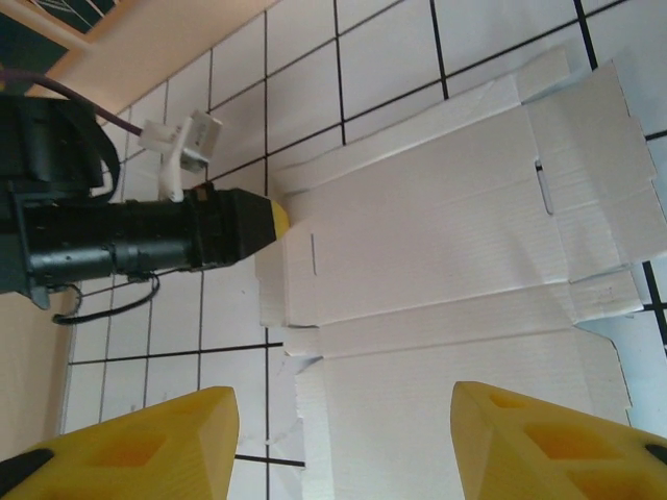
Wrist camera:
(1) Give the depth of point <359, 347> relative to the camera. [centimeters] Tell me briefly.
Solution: In this image, the depth of point <359, 347> is roughly 33.2 cm.
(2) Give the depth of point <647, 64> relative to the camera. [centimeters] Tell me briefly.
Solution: In this image, the depth of point <647, 64> is roughly 25.4 cm.
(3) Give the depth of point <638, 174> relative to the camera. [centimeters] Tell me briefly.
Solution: In this image, the depth of point <638, 174> is roughly 24.5 cm.
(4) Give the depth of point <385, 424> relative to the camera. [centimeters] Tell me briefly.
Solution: In this image, the depth of point <385, 424> is roughly 30.6 cm.
